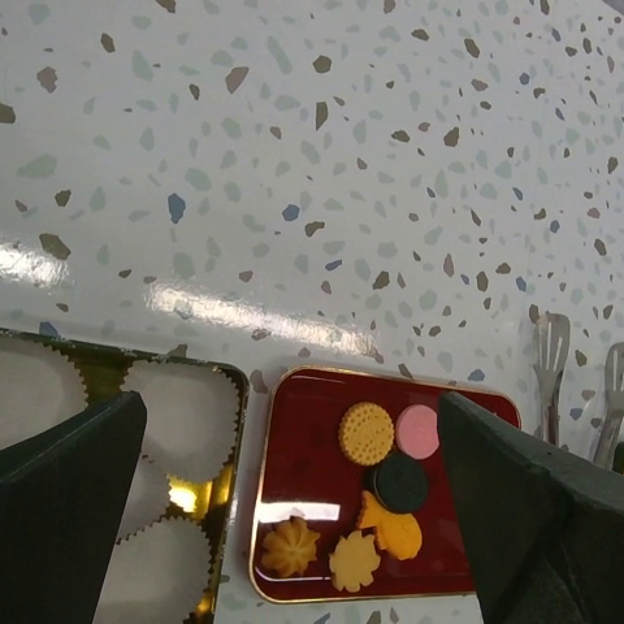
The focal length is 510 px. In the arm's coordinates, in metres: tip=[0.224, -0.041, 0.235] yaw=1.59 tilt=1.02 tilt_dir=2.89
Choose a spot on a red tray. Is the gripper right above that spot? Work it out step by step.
Red tray: at (310, 481)
Spot straight below the gripper: (180, 386)
Gap right in the picture ~ 0.103 m
Gap up in the picture ~ -0.072 m
Picture right, in the arm's axes = (cos(yaw), sin(yaw)) = (cos(1.59), sin(1.59)) = (-0.019, 1.000)
Picture up, in the arm's axes = (-sin(yaw), cos(yaw)) = (-1.000, -0.019)
Move = gap right * picture right + gap up * picture up = 0.103 * (-0.019, 1.000) + (-0.072) * (-1.000, -0.019) = (0.070, 0.104) m
Target = tip + move = (0.224, -0.041) + (0.070, 0.104) = (0.294, 0.063) m
Distance to move = sqrt(0.070**2 + 0.104**2) = 0.125 m
Lined up (within 0.02 m)? 0.125 >= 0.02, so no
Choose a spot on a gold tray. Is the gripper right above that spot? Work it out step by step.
Gold tray: at (199, 501)
Spot straight below the gripper: (180, 386)
Gap right in the picture ~ 0.014 m
Gap up in the picture ~ -0.072 m
Picture right, in the arm's axes = (cos(yaw), sin(yaw)) = (cos(1.59), sin(1.59)) = (-0.019, 1.000)
Picture up, in the arm's axes = (-sin(yaw), cos(yaw)) = (-1.000, -0.019)
Move = gap right * picture right + gap up * picture up = 0.014 * (-0.019, 1.000) + (-0.072) * (-1.000, -0.019) = (0.072, 0.015) m
Target = tip + move = (0.224, -0.041) + (0.072, 0.015) = (0.296, -0.026) m
Distance to move = sqrt(0.072**2 + 0.015**2) = 0.074 m
Lined up (within 0.02 m)? 0.074 >= 0.02, so no
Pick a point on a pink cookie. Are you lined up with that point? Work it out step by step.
Pink cookie: at (416, 428)
Spot straight below the gripper: (180, 386)
Gap right in the picture ~ 0.196 m
Gap up in the picture ~ -0.035 m
Picture right, in the arm's axes = (cos(yaw), sin(yaw)) = (cos(1.59), sin(1.59)) = (-0.019, 1.000)
Picture up, in the arm's axes = (-sin(yaw), cos(yaw)) = (-1.000, -0.019)
Move = gap right * picture right + gap up * picture up = 0.196 * (-0.019, 1.000) + (-0.035) * (-1.000, -0.019) = (0.031, 0.197) m
Target = tip + move = (0.224, -0.041) + (0.031, 0.197) = (0.255, 0.156) m
Distance to move = sqrt(0.031**2 + 0.197**2) = 0.199 m
Lined up (within 0.02 m)? 0.199 >= 0.02, so no
